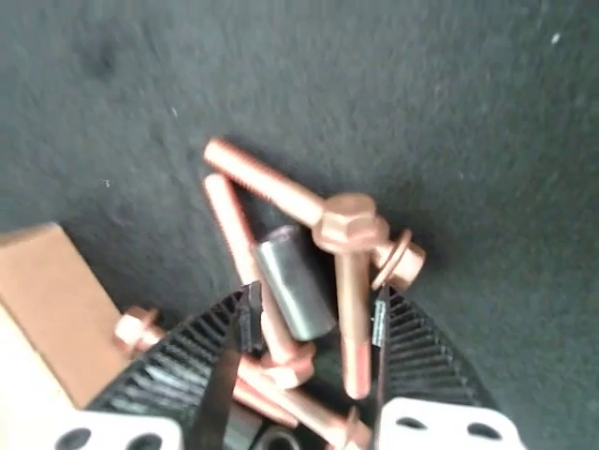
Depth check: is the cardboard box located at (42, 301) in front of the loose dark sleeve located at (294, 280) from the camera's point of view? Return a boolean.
false
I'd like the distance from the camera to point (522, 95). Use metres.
Roughly 0.121 metres from the viewpoint.
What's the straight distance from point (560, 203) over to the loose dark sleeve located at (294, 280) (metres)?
Around 0.086 metres, point to point.
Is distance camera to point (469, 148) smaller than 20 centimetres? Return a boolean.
true
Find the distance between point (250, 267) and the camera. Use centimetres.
15.9 centimetres.
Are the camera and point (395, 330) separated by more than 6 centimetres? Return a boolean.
true
